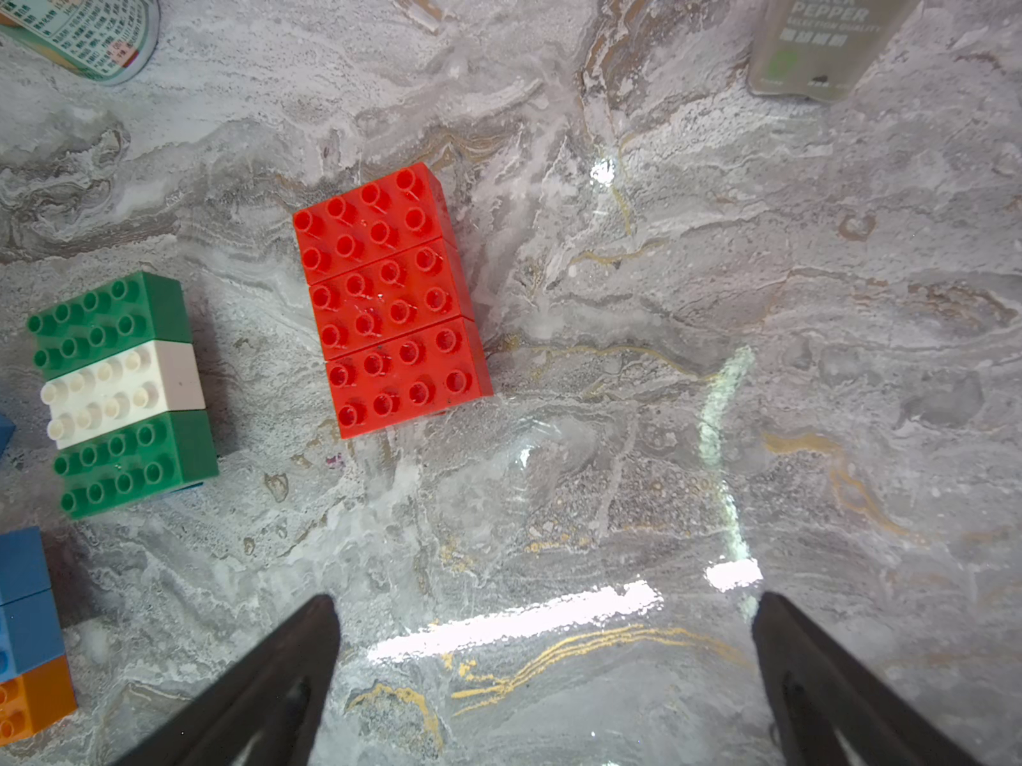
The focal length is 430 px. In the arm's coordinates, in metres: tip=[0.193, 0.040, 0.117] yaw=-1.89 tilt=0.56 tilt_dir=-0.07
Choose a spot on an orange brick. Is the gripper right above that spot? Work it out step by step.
Orange brick: pixel (37, 698)
Where the gripper would land: (580, 510)
Gap right in the picture ~ -0.269 m
Gap up in the picture ~ -0.092 m
Picture right, in the arm's axes = (cos(yaw), sin(yaw)) = (cos(-1.89), sin(-1.89)) = (-0.314, -0.949)
Picture up, in the arm's axes = (-sin(yaw), cos(yaw)) = (0.949, -0.314)
Move = gap right * picture right + gap up * picture up = -0.269 * (-0.314, -0.949) + (-0.092) * (0.949, -0.314) = (-0.003, 0.284) m
New position = tip + move = (0.193, 0.040) + (-0.003, 0.284) = (0.190, 0.324) m
Distance to move = sqrt((-0.003)**2 + 0.284**2) = 0.284 m
Lined up (within 0.02 m)? 0.284 >= 0.02, so no
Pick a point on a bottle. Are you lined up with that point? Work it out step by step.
Bottle: pixel (96, 36)
Where the gripper would land: (580, 510)
Gap right in the picture ~ -0.256 m
Gap up in the picture ~ 0.227 m
Picture right, in the arm's axes = (cos(yaw), sin(yaw)) = (cos(-1.89), sin(-1.89)) = (-0.314, -0.949)
Picture up, in the arm's axes = (-sin(yaw), cos(yaw)) = (0.949, -0.314)
Move = gap right * picture right + gap up * picture up = -0.256 * (-0.314, -0.949) + 0.227 * (0.949, -0.314) = (0.296, 0.172) m
New position = tip + move = (0.193, 0.040) + (0.296, 0.172) = (0.489, 0.212) m
Distance to move = sqrt(0.296**2 + 0.172**2) = 0.342 m
Lined up (within 0.02 m)? 0.342 >= 0.02, so no
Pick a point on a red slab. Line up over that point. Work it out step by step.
Red slab: pixel (420, 373)
Where the gripper would land: (580, 510)
Gap right in the picture ~ -0.063 m
Gap up in the picture ~ 0.058 m
Picture right, in the arm's axes = (cos(yaw), sin(yaw)) = (cos(-1.89), sin(-1.89)) = (-0.314, -0.949)
Picture up, in the arm's axes = (-sin(yaw), cos(yaw)) = (0.949, -0.314)
Move = gap right * picture right + gap up * picture up = -0.063 * (-0.314, -0.949) + 0.058 * (0.949, -0.314) = (0.075, 0.042) m
New position = tip + move = (0.193, 0.040) + (0.075, 0.042) = (0.268, 0.082) m
Distance to move = sqrt(0.075**2 + 0.042**2) = 0.086 m
Lined up before the move (within 0.02 m)? 0.086 >= 0.02, so no
